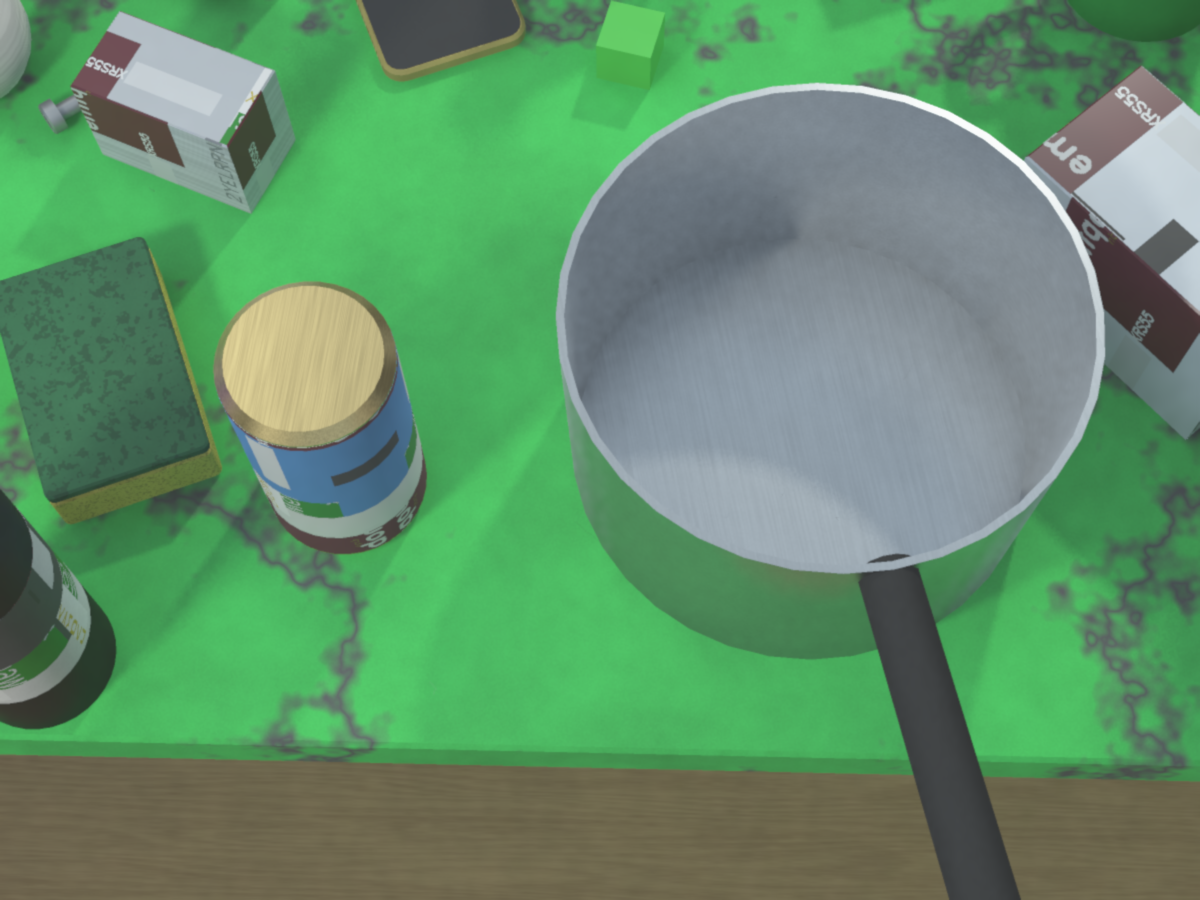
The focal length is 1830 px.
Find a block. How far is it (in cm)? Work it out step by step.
Location: (630, 45)
Edge pixels: (599, 38), (661, 52)
Size in the image = sqrt((661 - 599)^2 + (52 - 38)^2) = 64 px
Real size: about 2.9 cm
Distance from the camera = focal length * real size / size in the image = 1830 * 2.9 / 64 = 82.9 cm
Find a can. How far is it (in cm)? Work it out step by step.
Location: (323, 415)
Edge pixels: (247, 456), (404, 379)
Size in the image = sqrt((404 - 247)^2 + (456 - 379)^2) = 175 px
Real size: about 6.5 cm
Distance from the camera = focal length * real size / size in the image = 1830 * 6.5 / 175 = 68.0 cm
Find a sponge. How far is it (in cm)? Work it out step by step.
Location: (104, 381)
Edge pixels: (63, 260), (139, 501)
Size in the image = sqrt((139 - 63)^2 + (501 - 260)^2) = 253 px
Real size: about 10.9 cm
Distance from the camera = focal length * real size / size in the image = 1830 * 10.9 / 253 = 78.8 cm
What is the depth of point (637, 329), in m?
0.791
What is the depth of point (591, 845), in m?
1.381
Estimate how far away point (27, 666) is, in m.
0.667
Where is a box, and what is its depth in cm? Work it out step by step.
Location: (185, 111)
Edge pixels: (81, 69), (287, 151)
Size in the image = sqrt((287 - 81)^2 + (151 - 69)^2) = 222 px
Real size: about 9.5 cm
Distance from the camera = focal length * real size / size in the image = 1830 * 9.5 / 222 = 78.3 cm
